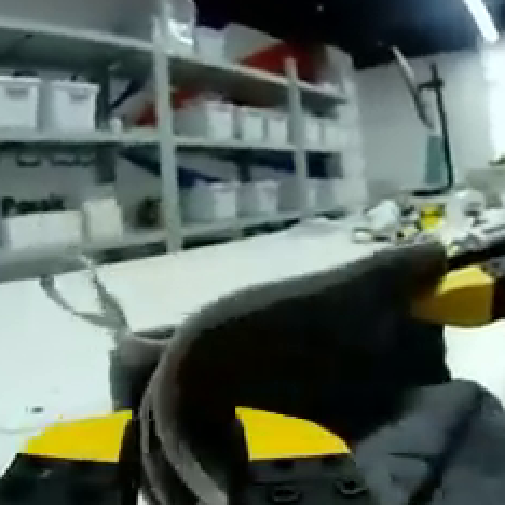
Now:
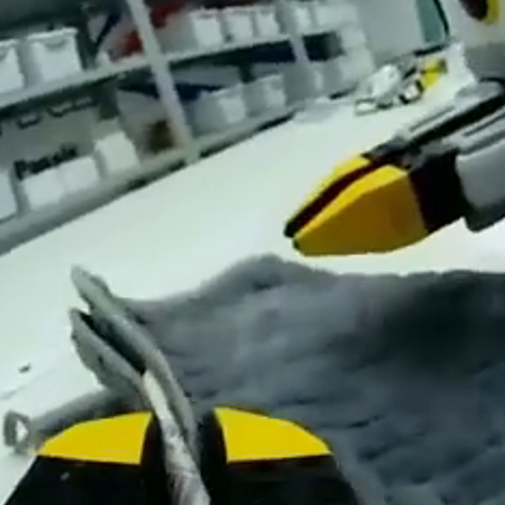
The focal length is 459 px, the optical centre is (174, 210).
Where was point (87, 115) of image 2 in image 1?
[85, 173]
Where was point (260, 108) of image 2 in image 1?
[250, 211]
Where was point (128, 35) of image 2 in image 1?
[145, 107]
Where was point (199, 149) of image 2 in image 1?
[184, 236]
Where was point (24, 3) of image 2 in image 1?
[59, 47]
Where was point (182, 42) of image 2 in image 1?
[194, 127]
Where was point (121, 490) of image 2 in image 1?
on the gripper
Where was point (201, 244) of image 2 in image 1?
hidden
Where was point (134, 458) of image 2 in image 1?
on the gripper
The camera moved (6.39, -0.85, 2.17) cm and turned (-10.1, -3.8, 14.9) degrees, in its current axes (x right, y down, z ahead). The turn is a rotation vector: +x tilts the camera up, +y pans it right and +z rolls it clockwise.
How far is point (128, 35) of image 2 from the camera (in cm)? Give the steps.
Match in image 1: (145, 107)
Lens distortion: too large to triangulate
Depth ~ 299.3 cm
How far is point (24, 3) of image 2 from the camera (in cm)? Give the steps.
Match in image 1: (59, 47)
Lens distortion: too large to triangulate
Depth ~ 224.5 cm
